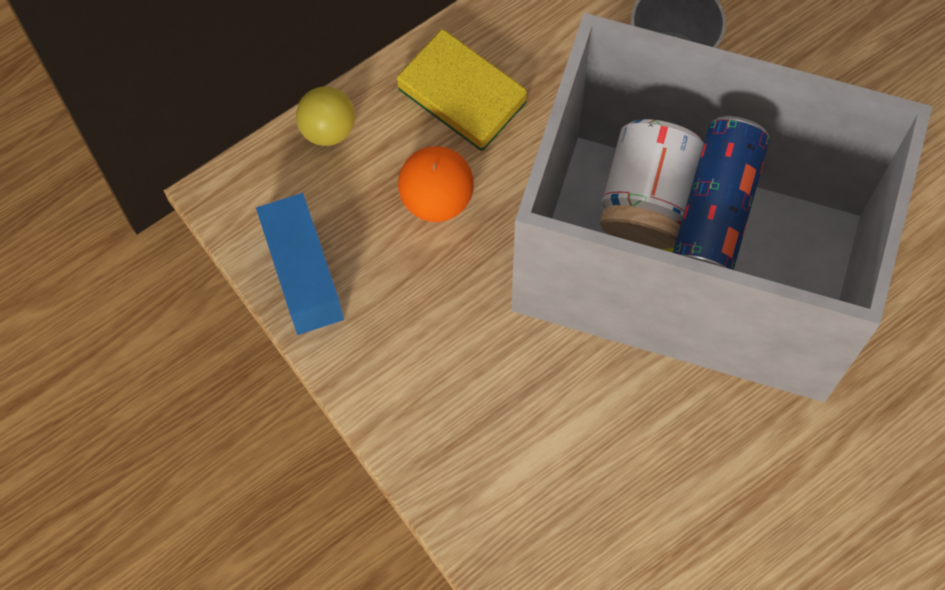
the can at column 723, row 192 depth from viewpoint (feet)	4
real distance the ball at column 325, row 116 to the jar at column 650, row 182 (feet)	1
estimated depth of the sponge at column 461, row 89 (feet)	5
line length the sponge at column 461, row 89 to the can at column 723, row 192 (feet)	1
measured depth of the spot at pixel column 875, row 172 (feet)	5
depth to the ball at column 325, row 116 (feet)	5
